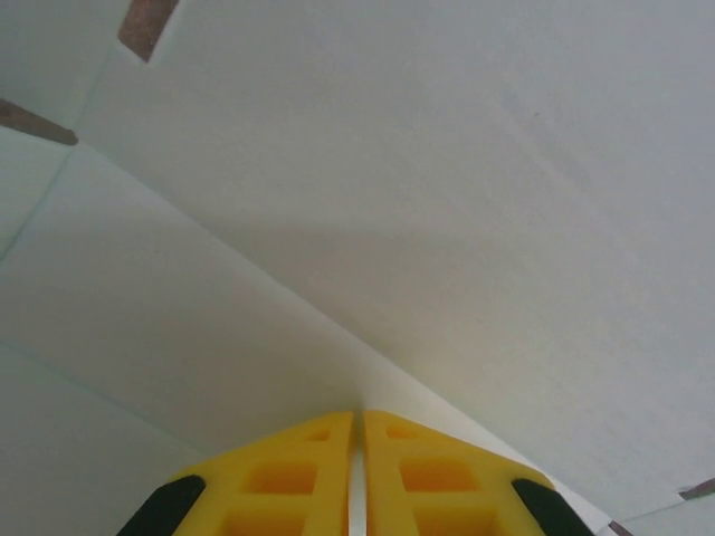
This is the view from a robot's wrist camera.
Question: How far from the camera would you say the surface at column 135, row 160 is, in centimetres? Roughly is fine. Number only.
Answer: 7

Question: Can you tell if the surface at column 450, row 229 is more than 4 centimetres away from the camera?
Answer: Yes

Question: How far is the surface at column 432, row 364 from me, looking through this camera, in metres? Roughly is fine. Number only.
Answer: 0.09

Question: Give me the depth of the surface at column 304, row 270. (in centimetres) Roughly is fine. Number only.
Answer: 8

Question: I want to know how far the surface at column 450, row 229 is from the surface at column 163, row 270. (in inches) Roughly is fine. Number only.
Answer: 2

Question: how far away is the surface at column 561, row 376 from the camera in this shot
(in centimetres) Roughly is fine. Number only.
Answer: 9

